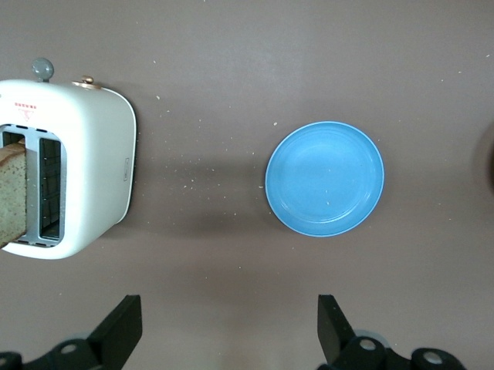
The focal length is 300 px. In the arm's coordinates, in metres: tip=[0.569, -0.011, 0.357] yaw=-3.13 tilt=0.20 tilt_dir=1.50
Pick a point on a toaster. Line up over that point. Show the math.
Toaster: at (85, 170)
Spot straight below the gripper: (246, 164)
Gap right in the image ≈ -0.190 m
Gap up in the image ≈ 0.029 m
Image right, in the arm's axes = (cos(yaw), sin(yaw)) = (cos(-3.13), sin(-3.13)) = (-1.000, -0.012)
Image up, in the arm's axes = (-sin(yaw), cos(yaw)) = (0.012, -1.000)
Move = gap right · image right + gap up · image up = -0.190 · (-1.000, -0.012) + 0.029 · (0.012, -1.000) = (0.190, -0.027) m
Target = tip + move = (0.569, -0.011) + (0.190, -0.027) = (0.759, -0.038) m
Distance to move = √(0.190² + (-0.027)²) = 0.192 m
Already lined up (within 0.02 m)? 0.192 ≥ 0.02, so no
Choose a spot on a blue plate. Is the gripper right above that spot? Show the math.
Blue plate: at (325, 179)
Spot straight below the gripper: (246, 164)
Gap right in the image ≈ 0.136 m
Gap up in the image ≈ -0.029 m
Image right, in the arm's axes = (cos(yaw), sin(yaw)) = (cos(-3.13), sin(-3.13)) = (-1.000, -0.012)
Image up, in the arm's axes = (-sin(yaw), cos(yaw)) = (0.012, -1.000)
Move = gap right · image right + gap up · image up = 0.136 · (-1.000, -0.012) + (-0.029) · (0.012, -1.000) = (-0.136, 0.027) m
Target = tip + move = (0.569, -0.011) + (-0.136, 0.027) = (0.433, 0.016) m
Distance to move = √((-0.136)² + 0.027²) = 0.139 m
Lined up (within 0.02 m)? 0.139 ≥ 0.02, so no
